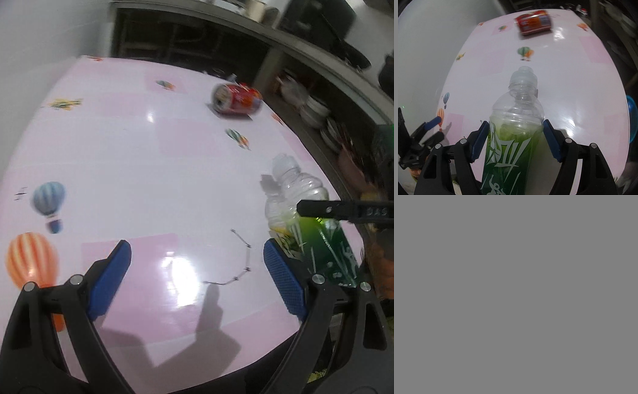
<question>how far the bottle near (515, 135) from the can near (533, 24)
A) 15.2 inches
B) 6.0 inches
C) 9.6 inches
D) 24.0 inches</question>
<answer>C)</answer>
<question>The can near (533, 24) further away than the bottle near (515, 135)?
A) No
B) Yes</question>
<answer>B)</answer>
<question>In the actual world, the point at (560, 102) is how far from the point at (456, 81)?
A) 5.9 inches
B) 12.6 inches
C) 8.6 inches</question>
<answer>B)</answer>
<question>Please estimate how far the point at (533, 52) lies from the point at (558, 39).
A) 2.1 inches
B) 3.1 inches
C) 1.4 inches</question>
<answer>B)</answer>
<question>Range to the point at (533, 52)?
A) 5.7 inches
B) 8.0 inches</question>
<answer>B)</answer>
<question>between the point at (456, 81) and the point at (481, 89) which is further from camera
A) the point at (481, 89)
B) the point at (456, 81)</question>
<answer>B)</answer>
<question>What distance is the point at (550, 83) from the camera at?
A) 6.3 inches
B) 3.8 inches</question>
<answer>A)</answer>
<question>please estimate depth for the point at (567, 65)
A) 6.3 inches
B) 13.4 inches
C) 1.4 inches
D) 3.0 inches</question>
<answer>A)</answer>
